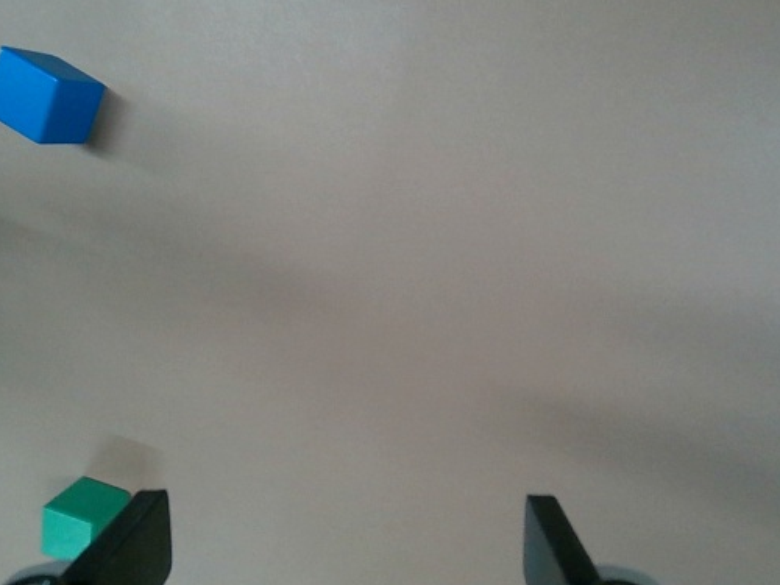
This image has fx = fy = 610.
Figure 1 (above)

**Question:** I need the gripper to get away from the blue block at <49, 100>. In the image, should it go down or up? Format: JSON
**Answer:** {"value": "down"}

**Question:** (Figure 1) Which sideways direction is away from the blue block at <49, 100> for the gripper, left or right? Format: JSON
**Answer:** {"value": "right"}

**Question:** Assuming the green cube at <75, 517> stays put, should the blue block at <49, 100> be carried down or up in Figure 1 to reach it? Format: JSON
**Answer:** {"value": "down"}

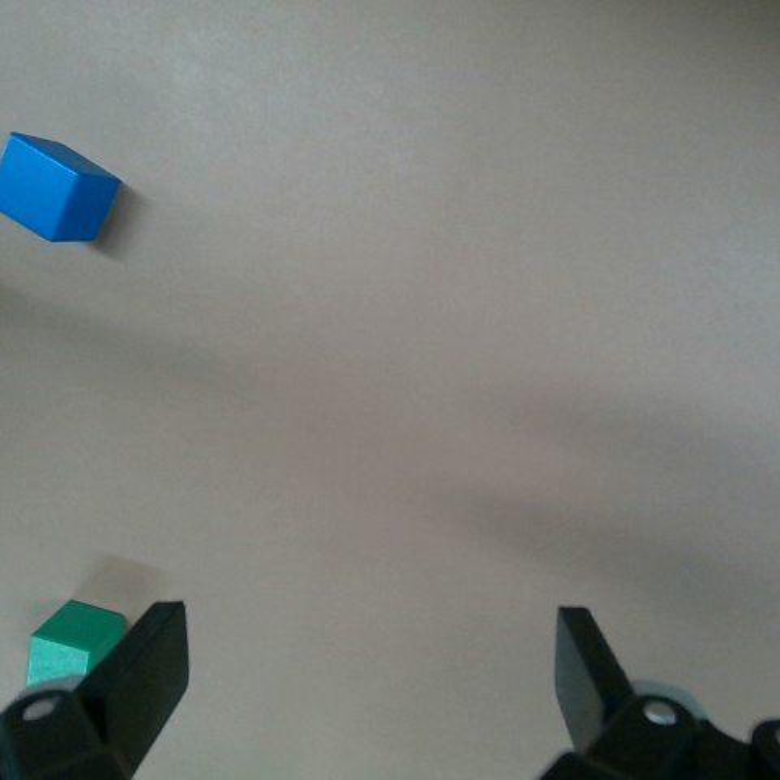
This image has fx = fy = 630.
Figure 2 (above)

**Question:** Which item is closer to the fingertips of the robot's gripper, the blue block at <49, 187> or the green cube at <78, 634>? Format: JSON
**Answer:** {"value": "blue block"}

